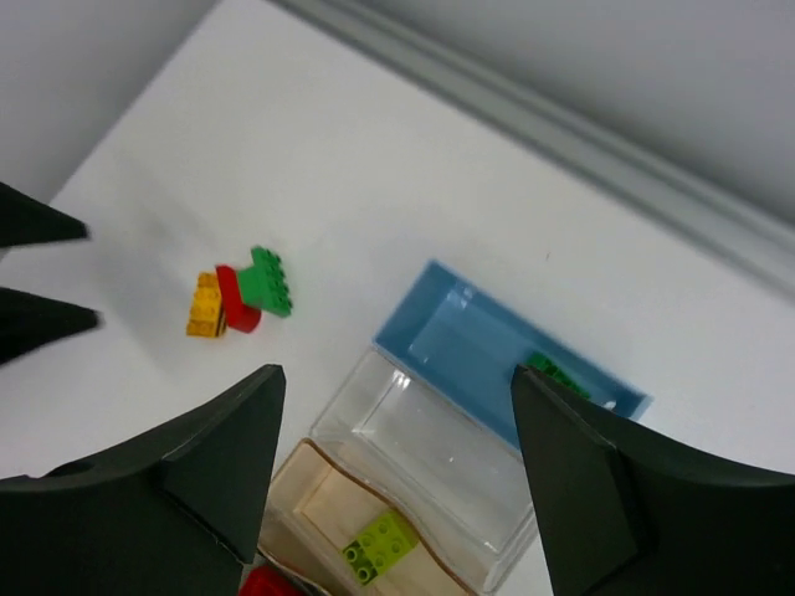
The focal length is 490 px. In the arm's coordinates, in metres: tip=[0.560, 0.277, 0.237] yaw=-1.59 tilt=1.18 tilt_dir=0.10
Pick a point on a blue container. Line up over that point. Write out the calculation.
Blue container: at (449, 334)
Where the gripper would land: (479, 419)
Gap right in the image: about -0.029 m
Gap up in the image: about 0.073 m
Image right, in the arm's axes = (cos(yaw), sin(yaw)) = (cos(-1.59), sin(-1.59)) = (-0.019, -1.000)
Image up, in the arm's axes = (-sin(yaw), cos(yaw)) = (1.000, -0.019)
Move = gap right * image right + gap up * image up = -0.029 * (-0.019, -1.000) + 0.073 * (1.000, -0.019) = (0.074, 0.028) m
Goal = tip + move = (0.560, 0.277) + (0.074, 0.028) = (0.634, 0.305) m
Distance to move = sqrt(0.074^2 + 0.028^2) = 0.079 m
Already lined up (within 0.02 m)? 0.079 >= 0.02, so no
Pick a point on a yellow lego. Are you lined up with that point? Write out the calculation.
Yellow lego: at (208, 319)
Where the gripper would land: (479, 419)
Gap right in the image: about -0.253 m
Gap up in the image: about 0.101 m
Image right, in the arm's axes = (cos(yaw), sin(yaw)) = (cos(-1.59), sin(-1.59)) = (-0.019, -1.000)
Image up, in the arm's axes = (-sin(yaw), cos(yaw)) = (1.000, -0.019)
Move = gap right * image right + gap up * image up = -0.253 * (-0.019, -1.000) + 0.101 * (1.000, -0.019) = (0.106, 0.251) m
Goal = tip + move = (0.560, 0.277) + (0.106, 0.251) = (0.666, 0.528) m
Distance to move = sqrt(0.106^2 + 0.251^2) = 0.272 m
Lined up (within 0.02 m)? 0.272 >= 0.02, so no
